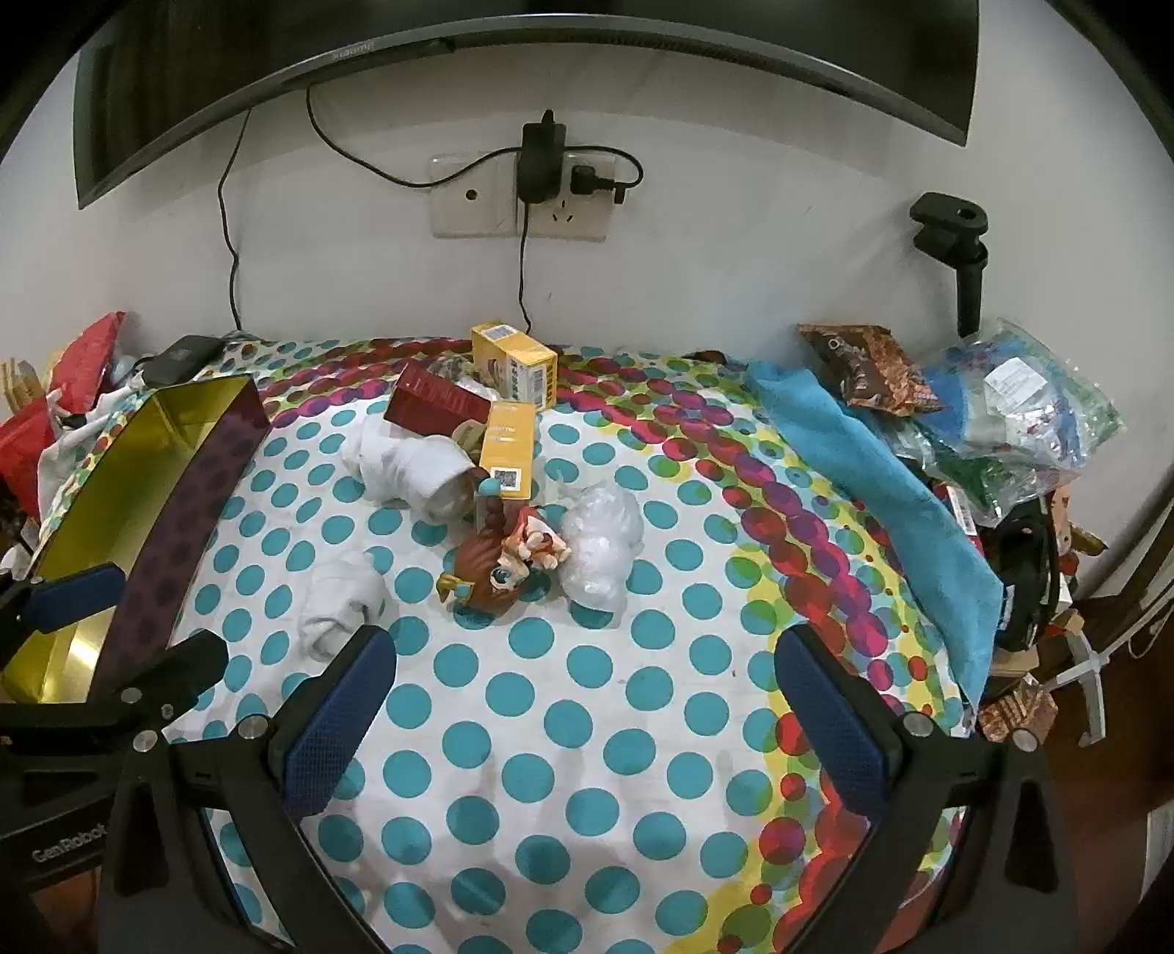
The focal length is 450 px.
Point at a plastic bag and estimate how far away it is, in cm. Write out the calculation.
Pixel: (601, 525)
Edge pixels: (583, 606), (614, 484)
Size in the image = sqrt((614 - 583)^2 + (606 - 484)^2) = 126 px
Real size ≈ 7.0 cm
Distance = focal length * real size / size in the image = 450 * 7.0 / 126 = 25.0 cm
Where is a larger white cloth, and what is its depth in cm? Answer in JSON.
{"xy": [397, 465], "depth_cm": 22.5}
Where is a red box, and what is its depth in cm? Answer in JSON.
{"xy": [425, 405], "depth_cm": 25.5}
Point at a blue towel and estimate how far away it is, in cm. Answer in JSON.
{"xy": [955, 588], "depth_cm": 23.4}
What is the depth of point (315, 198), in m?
0.334
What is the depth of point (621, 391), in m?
0.402
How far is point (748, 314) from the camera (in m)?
0.418
